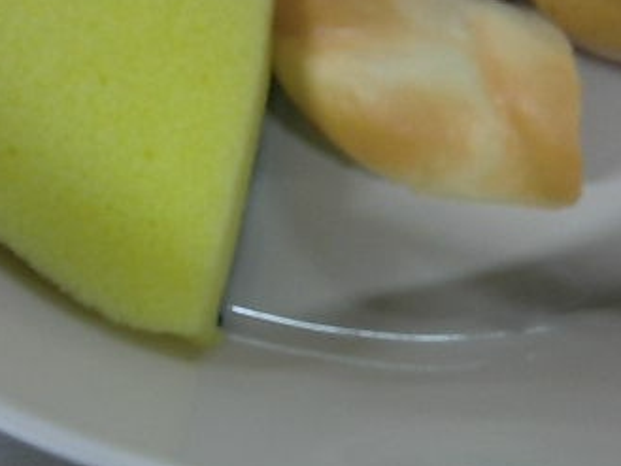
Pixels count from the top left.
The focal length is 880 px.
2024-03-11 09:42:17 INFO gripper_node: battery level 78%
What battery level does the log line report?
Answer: 78%
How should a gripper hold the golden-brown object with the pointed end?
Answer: Gently, so it isn't crushed
The surface at (533, 338) and the sponge at (63, 125): which is further from the camera?
Answer: Of the surface at (533, 338) and the sponge at (63, 125), the one sitting further away is the surface at (533, 338).
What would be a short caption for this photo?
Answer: Yellow spongy piece and bread-like item on a pale dish
Of the surface at (363, 34) and the surface at (338, 348), which sits deeper in the scene?
Answer: Of the surface at (363, 34) and the surface at (338, 348), the one farther from the camera is the surface at (338, 348).
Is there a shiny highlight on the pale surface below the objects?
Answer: Yes, there is.
What is the distance between the camera and the surface at (406, 157), in inches?
Answer: The surface at (406, 157) is at a depth of 5.7 inches.
